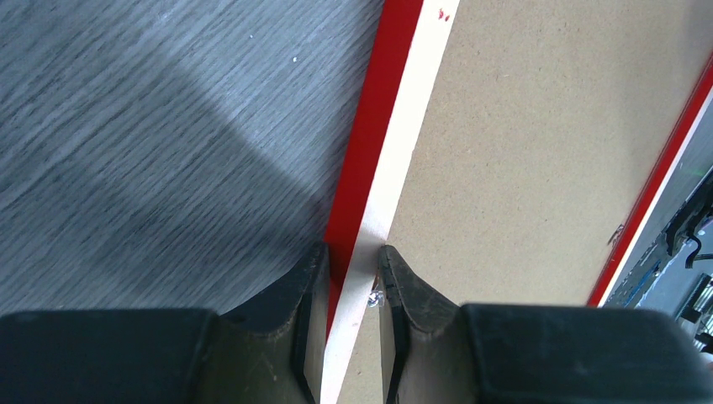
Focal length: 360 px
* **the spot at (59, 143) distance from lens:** 0.092 meters.
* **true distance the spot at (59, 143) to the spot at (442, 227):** 0.157 meters.
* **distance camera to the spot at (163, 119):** 0.103 meters.
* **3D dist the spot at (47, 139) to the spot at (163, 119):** 0.027 meters.
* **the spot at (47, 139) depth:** 0.090 meters.
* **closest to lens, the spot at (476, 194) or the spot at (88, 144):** The spot at (88, 144).
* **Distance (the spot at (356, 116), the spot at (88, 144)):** 0.084 meters.
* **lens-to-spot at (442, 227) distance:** 0.189 meters.
